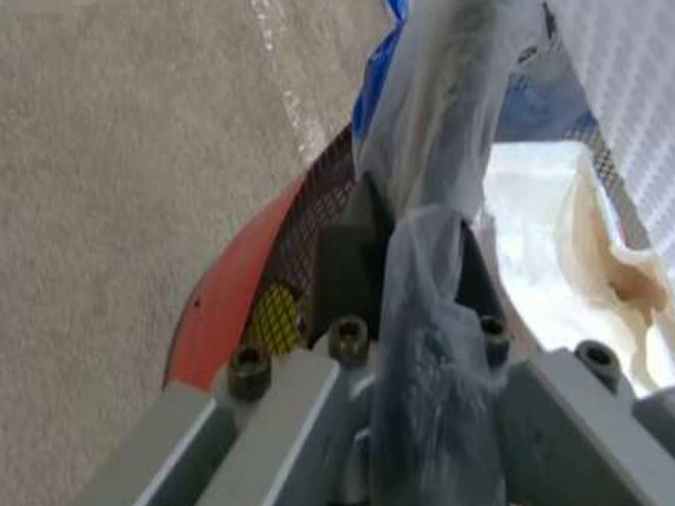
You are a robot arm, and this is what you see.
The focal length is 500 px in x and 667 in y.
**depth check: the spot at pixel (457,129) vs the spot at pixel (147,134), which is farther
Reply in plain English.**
Farther: the spot at pixel (147,134)

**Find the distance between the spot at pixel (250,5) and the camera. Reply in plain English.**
Around 21.1 inches.

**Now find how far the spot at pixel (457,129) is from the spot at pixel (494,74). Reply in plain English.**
~0.6 inches

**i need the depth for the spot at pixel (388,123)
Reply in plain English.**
About 5.1 inches.

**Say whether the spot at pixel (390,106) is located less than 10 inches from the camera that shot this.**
yep

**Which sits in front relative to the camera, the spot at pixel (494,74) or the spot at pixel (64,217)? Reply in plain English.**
Should be the spot at pixel (494,74).

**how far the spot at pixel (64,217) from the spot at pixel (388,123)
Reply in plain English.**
About 13.3 inches, straight-line.

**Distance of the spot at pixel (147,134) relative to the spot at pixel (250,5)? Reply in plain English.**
I get 6.9 inches.

